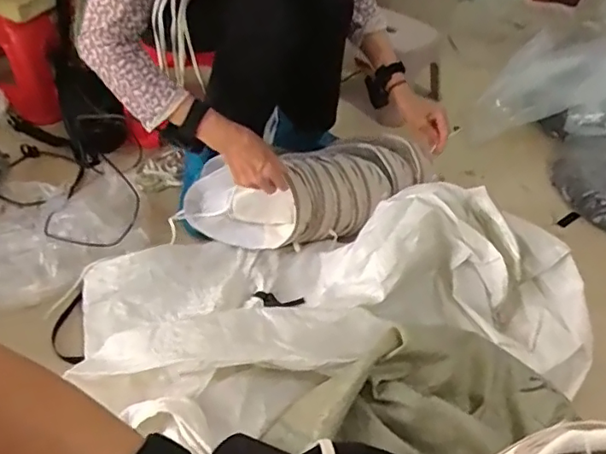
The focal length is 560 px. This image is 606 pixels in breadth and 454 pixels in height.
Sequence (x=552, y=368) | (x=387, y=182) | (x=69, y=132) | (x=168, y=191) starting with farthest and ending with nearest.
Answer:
(x=69, y=132), (x=168, y=191), (x=387, y=182), (x=552, y=368)

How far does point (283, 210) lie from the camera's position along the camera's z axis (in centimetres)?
107.2

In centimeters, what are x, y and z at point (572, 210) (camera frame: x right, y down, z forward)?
(57.9, -3.6, 119.4)

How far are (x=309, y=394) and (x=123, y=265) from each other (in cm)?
46.7

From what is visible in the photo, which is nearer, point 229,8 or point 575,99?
point 229,8

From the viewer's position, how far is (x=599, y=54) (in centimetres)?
134.3

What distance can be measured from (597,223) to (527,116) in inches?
11.41

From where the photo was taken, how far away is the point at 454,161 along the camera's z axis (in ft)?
4.23

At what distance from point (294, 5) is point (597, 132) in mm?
739

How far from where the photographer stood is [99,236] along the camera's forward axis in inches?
42.51

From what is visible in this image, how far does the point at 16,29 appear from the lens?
128.0cm

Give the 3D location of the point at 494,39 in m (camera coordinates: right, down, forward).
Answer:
(0.643, -0.629, 1.862)

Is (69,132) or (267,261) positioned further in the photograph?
(69,132)

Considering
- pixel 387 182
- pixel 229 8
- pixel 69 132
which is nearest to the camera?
pixel 229 8

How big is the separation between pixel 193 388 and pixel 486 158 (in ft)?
3.00

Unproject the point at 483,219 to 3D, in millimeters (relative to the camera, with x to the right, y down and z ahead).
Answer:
(306, -12, 939)

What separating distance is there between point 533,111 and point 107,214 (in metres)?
0.97

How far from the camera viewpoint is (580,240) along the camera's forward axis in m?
1.15

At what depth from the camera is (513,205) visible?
1.24 meters

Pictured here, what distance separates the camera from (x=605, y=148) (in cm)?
121.0

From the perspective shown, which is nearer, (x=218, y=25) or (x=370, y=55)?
(x=218, y=25)

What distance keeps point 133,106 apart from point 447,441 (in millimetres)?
686

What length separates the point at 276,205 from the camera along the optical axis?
1.07 m
